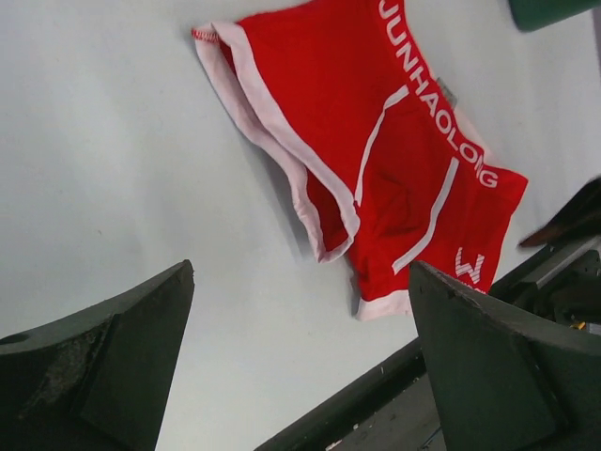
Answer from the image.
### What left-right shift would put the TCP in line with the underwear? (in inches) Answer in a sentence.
Laterally, the underwear lies away from the gripper tips by 0.8 inches right.

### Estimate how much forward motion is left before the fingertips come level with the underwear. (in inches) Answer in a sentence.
Looking down the gripper's axis, the fingertips are behind the underwear by 7.3 inches.

